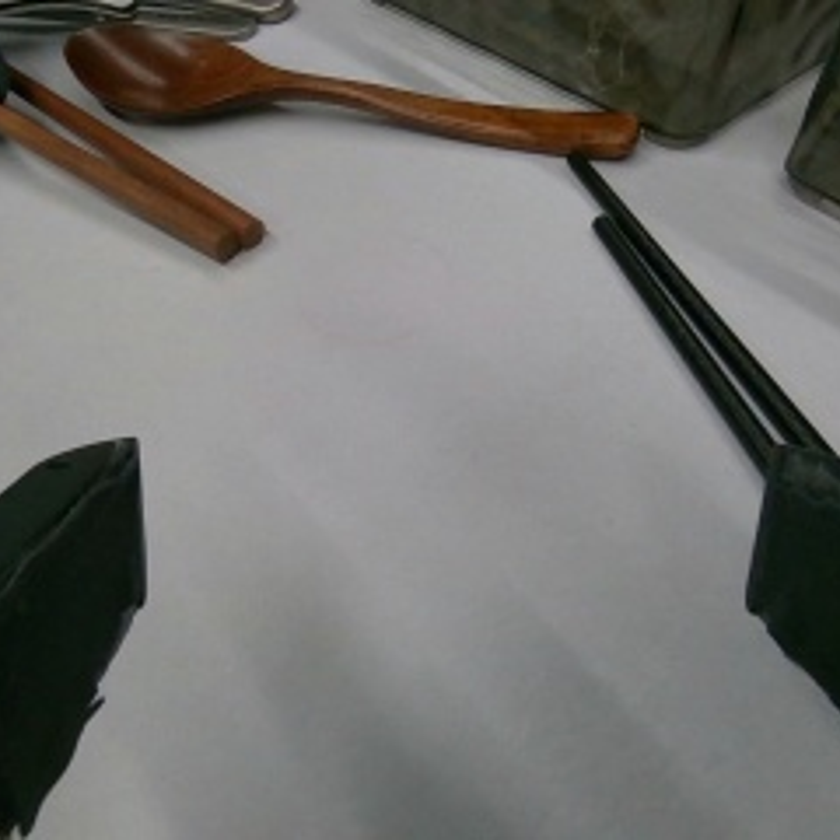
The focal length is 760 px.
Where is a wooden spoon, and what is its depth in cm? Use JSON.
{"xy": [155, 75], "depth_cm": 23.7}
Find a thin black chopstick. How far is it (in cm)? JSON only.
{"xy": [750, 376], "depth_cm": 16.0}
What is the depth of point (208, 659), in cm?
13.7
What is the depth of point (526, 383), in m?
0.17
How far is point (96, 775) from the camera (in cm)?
12.7
